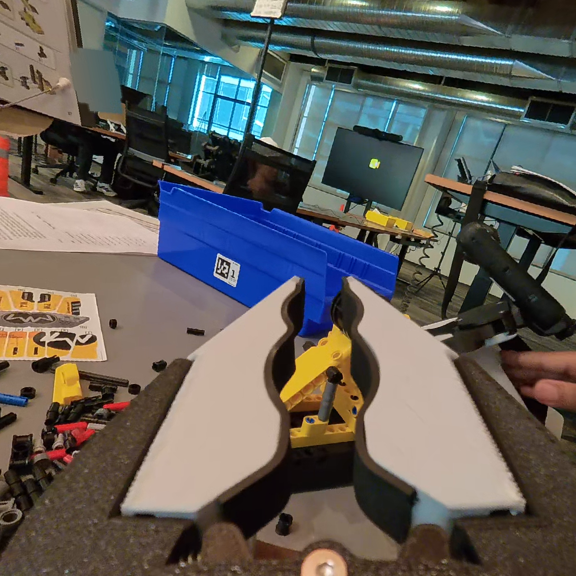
What's the range from the camera to the spot at pixel (391, 289) (meters)? Answer in a sentence.
Along the camera's viewing axis, the spot at pixel (391, 289) is 0.583m out.
how far away is the spot at pixel (251, 353) from the camera in this shot
Measure in meters. Answer in a sentence.
Measured from the camera, the spot at pixel (251, 353) is 0.097m away.
Work out which of the spot at pixel (225, 296) and the spot at pixel (558, 309) is closer to the camera. Answer in a sentence.
Of the spot at pixel (225, 296) and the spot at pixel (558, 309), the one in front from the camera's view is the spot at pixel (558, 309).
Would you say the spot at pixel (255, 238) sits under 0.7m away from the camera? Return a boolean.
True
Where along the depth axis is the spot at pixel (88, 183), counting from the camera (meters)? Answer in a sentence.
The spot at pixel (88, 183) sits 4.696m from the camera.
how about the spot at pixel (13, 34), is it farther than 0.22m from the camera
Return a boolean.
True
